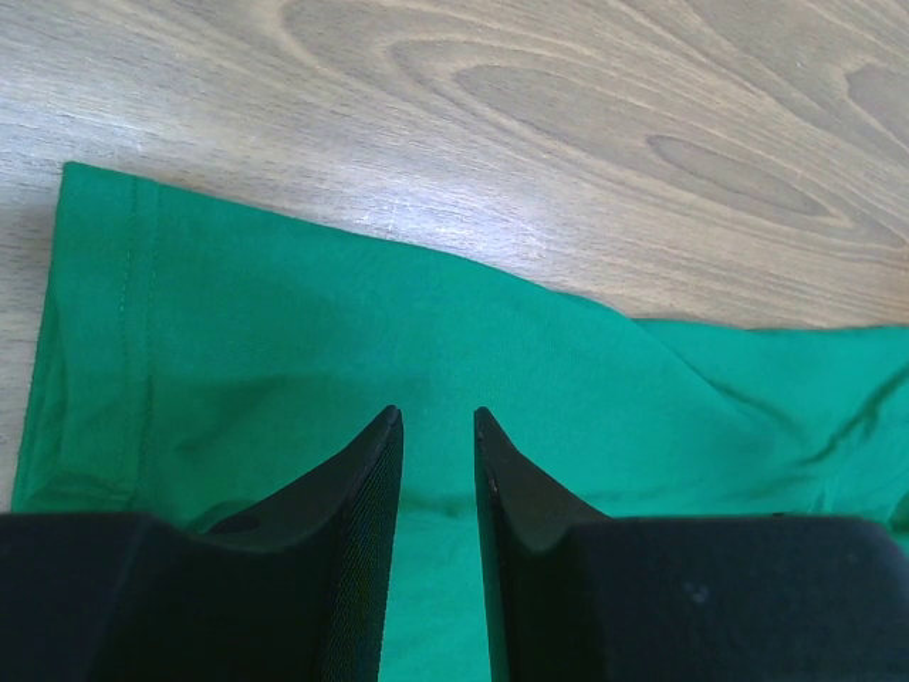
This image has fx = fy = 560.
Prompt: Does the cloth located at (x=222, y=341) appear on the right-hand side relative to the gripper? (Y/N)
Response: N

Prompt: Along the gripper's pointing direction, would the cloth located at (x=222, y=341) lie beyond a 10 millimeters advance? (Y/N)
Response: Y

